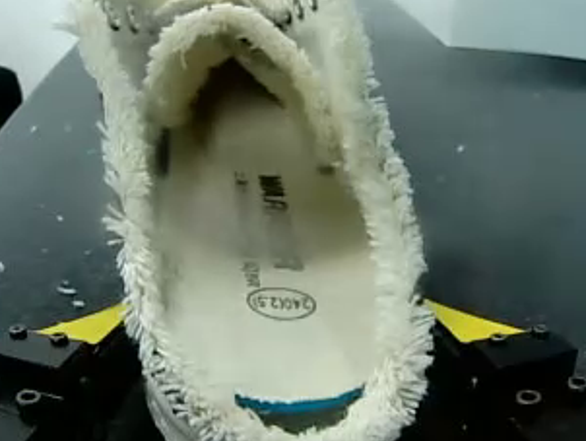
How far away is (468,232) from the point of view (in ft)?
0.538

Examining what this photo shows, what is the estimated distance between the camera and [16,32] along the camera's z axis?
127.8cm

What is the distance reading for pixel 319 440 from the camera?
6.8cm

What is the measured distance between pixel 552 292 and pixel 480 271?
3.2 centimetres

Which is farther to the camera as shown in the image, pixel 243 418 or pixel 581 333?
pixel 581 333

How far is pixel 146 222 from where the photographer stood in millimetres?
94

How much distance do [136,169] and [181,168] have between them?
3.6cm

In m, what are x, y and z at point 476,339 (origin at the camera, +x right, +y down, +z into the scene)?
(0.042, 0.028, 0.085)

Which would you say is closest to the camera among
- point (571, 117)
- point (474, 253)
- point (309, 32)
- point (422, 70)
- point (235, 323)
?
point (235, 323)

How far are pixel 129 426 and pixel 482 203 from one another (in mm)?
169

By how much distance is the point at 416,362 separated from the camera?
0.079 metres

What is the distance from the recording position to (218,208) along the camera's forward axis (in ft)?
0.415

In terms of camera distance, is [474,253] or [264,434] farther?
[474,253]

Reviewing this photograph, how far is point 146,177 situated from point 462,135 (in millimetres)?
188

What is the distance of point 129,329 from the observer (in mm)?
84

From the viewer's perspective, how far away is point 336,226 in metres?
0.122

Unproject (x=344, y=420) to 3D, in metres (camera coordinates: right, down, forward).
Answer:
(0.010, 0.039, 0.073)

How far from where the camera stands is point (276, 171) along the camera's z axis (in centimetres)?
13.8

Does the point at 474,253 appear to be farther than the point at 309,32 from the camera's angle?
Yes

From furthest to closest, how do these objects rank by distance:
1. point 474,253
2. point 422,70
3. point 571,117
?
point 422,70
point 571,117
point 474,253

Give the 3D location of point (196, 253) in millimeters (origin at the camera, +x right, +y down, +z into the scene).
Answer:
(-26, 9, 112)

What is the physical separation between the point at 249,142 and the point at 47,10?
1.671 meters
